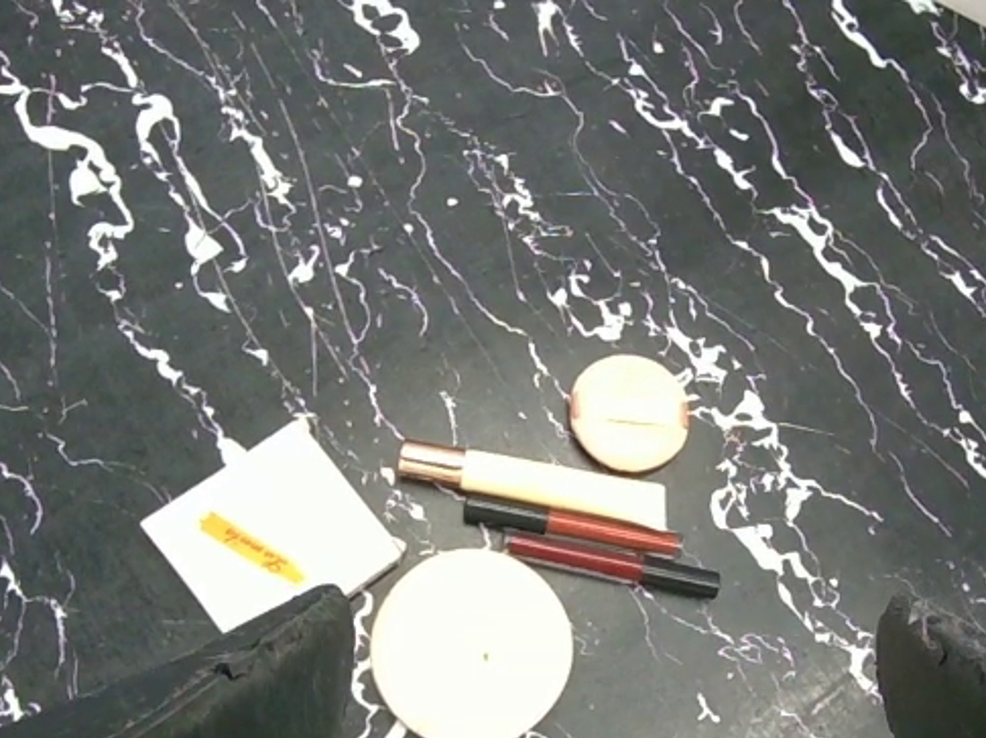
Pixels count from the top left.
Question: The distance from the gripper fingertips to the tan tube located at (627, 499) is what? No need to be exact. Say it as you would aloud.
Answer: eleven inches

